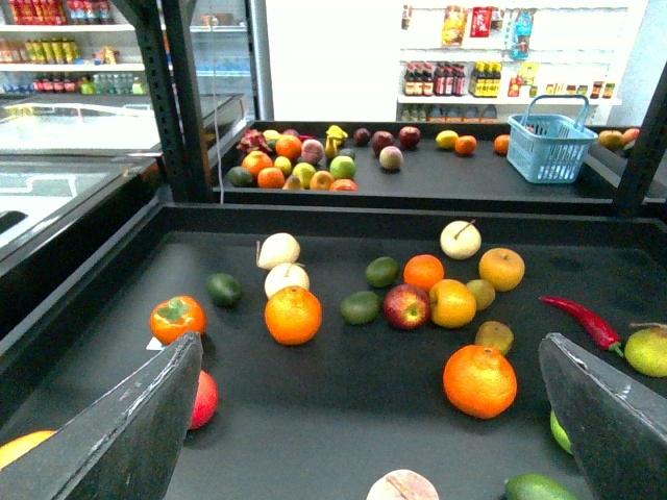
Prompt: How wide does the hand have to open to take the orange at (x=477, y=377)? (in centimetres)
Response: About 9.6 centimetres.

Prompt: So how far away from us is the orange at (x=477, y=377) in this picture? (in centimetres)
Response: About 54.8 centimetres.

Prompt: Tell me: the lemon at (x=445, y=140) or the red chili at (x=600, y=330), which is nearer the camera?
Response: The red chili.

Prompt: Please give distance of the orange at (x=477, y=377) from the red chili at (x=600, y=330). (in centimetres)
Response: About 30.4 centimetres.

